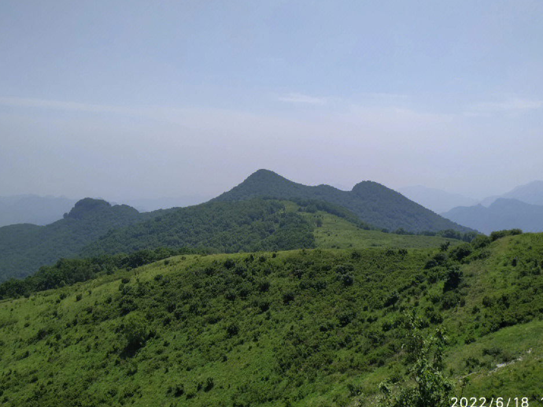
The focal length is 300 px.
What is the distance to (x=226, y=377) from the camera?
42.6 m

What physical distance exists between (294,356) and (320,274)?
23681 millimetres

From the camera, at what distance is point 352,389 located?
103 ft

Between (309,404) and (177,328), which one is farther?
(177,328)

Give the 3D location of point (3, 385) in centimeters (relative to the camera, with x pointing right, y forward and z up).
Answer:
(-4409, 5226, -3019)

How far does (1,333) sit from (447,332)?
88501 mm

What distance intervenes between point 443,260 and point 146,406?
5602cm

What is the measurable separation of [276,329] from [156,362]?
1998 centimetres

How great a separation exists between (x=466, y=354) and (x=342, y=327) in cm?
2012

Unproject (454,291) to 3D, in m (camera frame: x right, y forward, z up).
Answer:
(28.60, 45.64, -13.81)

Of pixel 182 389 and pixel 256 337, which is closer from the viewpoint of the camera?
pixel 182 389

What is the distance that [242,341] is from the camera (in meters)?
49.6

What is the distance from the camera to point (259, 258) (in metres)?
74.9

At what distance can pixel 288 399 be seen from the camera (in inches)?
1377

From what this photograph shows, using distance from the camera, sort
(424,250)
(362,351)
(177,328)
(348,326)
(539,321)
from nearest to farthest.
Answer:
(539,321)
(362,351)
(348,326)
(177,328)
(424,250)

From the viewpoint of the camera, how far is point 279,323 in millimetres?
52312

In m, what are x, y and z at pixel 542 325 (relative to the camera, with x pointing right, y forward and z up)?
(28.13, 29.95, -12.76)

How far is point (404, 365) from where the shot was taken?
33.2 m

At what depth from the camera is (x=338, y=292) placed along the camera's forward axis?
190 ft

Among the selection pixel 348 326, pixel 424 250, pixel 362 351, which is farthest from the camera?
pixel 424 250

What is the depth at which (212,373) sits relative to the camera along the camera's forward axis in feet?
145

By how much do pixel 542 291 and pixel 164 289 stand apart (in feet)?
228
